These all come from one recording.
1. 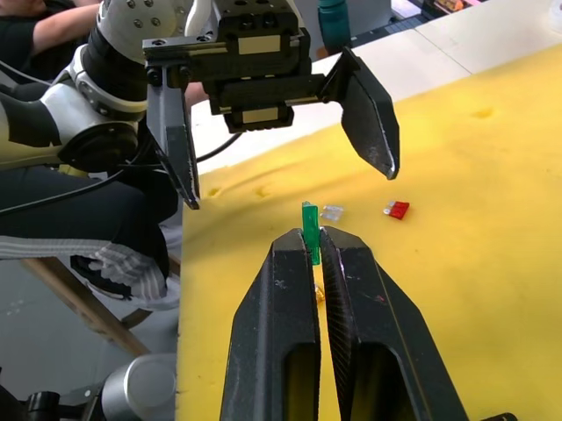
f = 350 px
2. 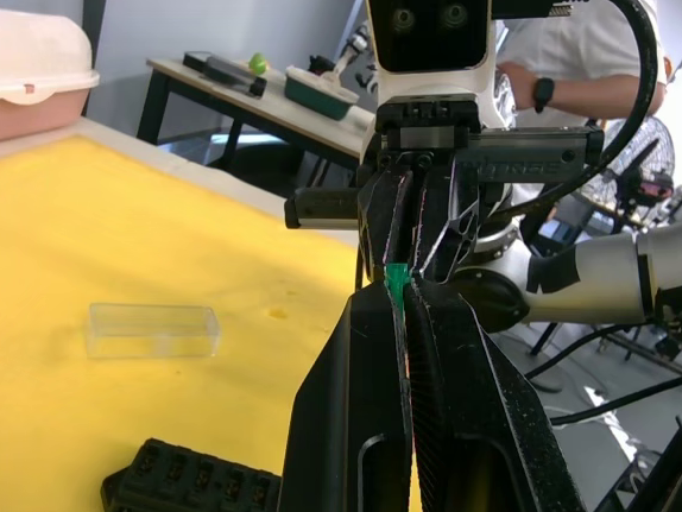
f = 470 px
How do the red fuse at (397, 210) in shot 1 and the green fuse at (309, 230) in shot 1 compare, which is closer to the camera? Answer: Closer: the green fuse
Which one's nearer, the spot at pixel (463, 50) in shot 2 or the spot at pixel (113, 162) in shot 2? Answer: That's the spot at pixel (463, 50) in shot 2.
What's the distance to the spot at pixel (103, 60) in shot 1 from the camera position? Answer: About 24.3cm.
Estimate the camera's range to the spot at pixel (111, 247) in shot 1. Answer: 62.3cm from the camera.
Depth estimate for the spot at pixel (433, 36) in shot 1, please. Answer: It's roughly 53.8cm from the lens.
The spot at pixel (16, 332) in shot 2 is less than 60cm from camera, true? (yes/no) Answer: Yes.
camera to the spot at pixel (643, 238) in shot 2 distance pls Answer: Somewhere near 31.2cm.
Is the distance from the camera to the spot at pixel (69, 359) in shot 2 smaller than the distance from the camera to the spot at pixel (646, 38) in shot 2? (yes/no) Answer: No.
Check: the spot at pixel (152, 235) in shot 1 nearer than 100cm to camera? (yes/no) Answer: Yes.
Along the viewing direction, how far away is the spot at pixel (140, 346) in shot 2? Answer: Approximately 33.8cm.
